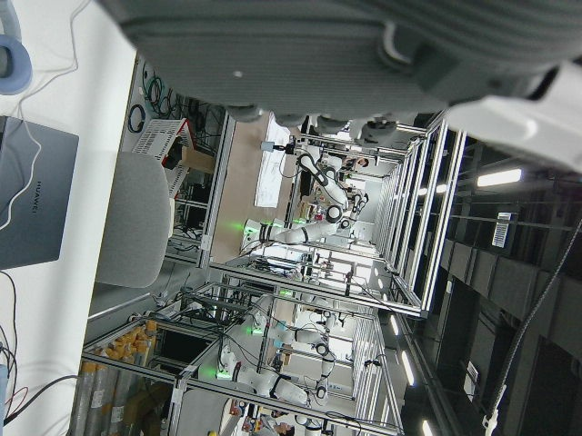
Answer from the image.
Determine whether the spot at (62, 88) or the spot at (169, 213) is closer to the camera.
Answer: the spot at (62, 88)
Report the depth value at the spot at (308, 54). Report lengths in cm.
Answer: 9.5 cm
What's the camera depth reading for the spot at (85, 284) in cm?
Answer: 103.8 cm
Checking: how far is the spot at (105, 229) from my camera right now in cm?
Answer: 115.5 cm
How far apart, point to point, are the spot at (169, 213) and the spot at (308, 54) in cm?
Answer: 112.3 cm
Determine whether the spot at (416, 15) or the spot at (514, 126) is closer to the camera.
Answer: the spot at (416, 15)
